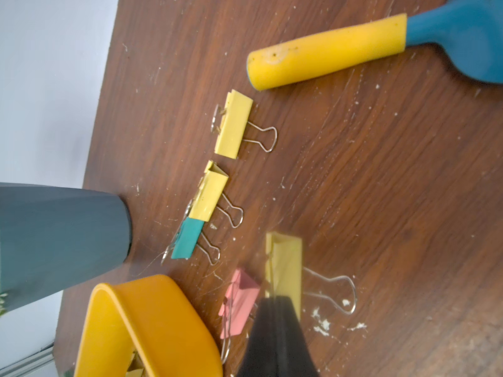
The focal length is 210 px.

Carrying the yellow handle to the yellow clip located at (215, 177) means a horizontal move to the left in the frame.
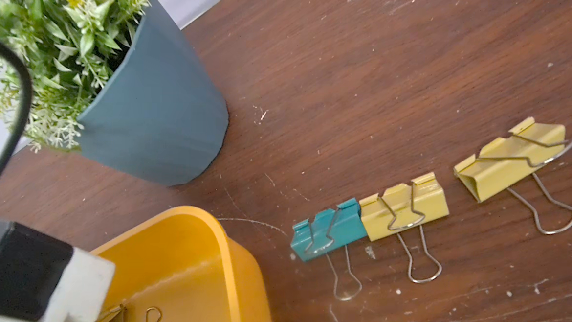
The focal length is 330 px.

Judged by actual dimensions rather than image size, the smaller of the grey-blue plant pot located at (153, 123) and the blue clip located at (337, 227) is the blue clip.
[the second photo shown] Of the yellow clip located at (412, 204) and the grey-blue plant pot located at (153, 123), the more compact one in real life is the yellow clip.
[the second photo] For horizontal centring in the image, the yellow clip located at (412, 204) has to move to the left.
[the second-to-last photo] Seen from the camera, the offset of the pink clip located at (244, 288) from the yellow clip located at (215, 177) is 29 mm to the right, 88 mm down and 20 mm back.
